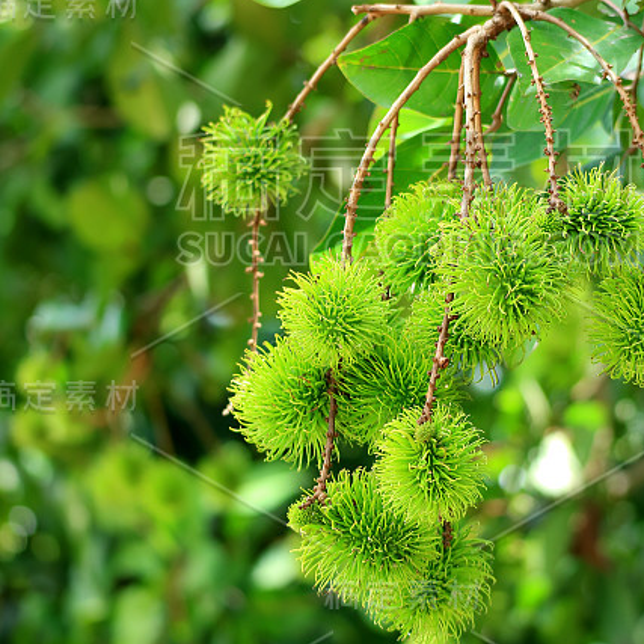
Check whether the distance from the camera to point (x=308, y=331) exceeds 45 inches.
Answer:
No
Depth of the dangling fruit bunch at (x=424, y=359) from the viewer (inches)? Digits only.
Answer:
26.3
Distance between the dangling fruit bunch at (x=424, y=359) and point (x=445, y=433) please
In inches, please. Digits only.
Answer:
1.6
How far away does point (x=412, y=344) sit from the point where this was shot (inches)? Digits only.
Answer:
26.2
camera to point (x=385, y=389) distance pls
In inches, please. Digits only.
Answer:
26.3
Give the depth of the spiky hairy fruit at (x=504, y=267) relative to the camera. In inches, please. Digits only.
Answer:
24.4
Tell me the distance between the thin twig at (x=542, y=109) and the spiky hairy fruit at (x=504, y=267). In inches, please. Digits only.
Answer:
2.5
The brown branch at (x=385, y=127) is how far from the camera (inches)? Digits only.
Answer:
26.0
